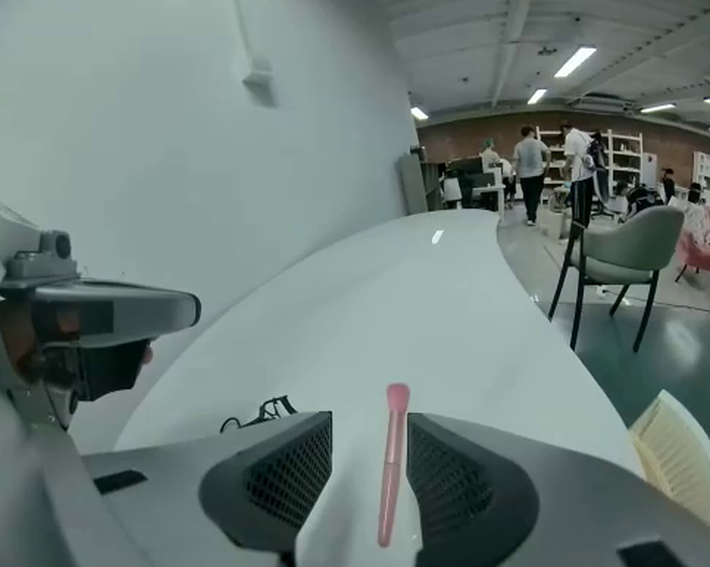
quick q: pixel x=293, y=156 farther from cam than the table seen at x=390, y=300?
yes
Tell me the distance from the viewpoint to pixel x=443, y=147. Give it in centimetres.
482.9 cm
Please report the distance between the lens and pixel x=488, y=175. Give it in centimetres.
331.6 cm
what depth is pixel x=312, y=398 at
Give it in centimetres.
19.8 cm
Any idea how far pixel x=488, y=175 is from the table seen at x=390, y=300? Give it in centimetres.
419.0 cm
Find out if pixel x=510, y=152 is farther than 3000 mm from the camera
yes
